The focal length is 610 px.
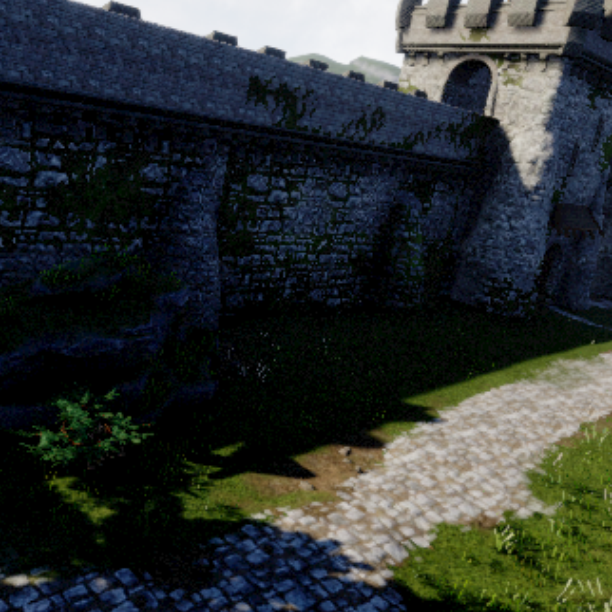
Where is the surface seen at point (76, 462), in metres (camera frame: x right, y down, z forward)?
(-4.85, 3.25, 12.46)

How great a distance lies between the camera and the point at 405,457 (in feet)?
54.5

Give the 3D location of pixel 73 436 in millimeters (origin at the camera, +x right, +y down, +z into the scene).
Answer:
(-4789, 2623, 12057)

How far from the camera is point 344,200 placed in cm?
2831

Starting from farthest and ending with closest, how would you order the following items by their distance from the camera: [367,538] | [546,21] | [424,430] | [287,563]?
[546,21], [424,430], [367,538], [287,563]

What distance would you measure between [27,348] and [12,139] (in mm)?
7128

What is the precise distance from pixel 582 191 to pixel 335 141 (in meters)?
20.1

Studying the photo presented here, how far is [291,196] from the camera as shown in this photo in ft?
84.3

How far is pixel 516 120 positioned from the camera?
3431 centimetres

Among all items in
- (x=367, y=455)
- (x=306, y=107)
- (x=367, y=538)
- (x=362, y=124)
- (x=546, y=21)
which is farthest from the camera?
(x=546, y=21)

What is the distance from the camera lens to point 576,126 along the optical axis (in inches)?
1404

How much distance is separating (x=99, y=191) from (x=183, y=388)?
7.62m

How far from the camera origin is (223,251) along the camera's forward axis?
78.5 feet

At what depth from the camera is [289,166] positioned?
25.0m

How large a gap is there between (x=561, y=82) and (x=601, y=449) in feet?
69.4

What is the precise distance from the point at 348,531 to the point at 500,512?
13.4ft

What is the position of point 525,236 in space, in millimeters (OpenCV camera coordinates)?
(11318, -3880, 34239)

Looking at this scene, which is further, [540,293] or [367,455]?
[540,293]

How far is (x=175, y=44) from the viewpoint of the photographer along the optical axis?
18777mm

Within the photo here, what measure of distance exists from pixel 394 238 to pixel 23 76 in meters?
19.9

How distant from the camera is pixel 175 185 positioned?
2122 cm

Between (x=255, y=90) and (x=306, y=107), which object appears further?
(x=306, y=107)

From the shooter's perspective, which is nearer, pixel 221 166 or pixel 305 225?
pixel 221 166
